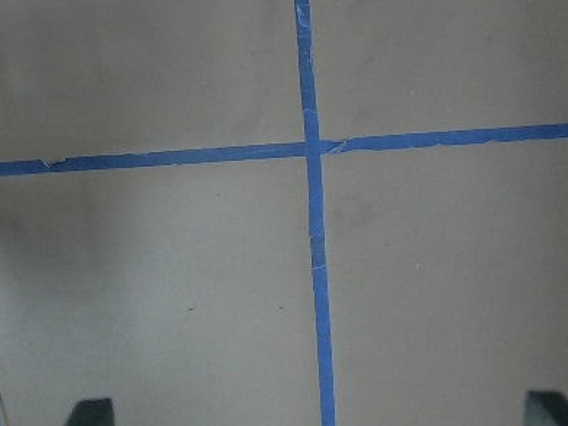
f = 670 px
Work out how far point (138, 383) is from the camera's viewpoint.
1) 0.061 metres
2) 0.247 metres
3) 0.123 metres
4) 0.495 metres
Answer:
4
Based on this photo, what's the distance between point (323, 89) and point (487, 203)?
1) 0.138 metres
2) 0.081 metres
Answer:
1
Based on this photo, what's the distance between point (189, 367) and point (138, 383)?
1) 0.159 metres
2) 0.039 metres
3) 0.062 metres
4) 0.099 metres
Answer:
2
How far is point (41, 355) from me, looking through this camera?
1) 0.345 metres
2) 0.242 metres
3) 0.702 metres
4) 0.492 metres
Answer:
4
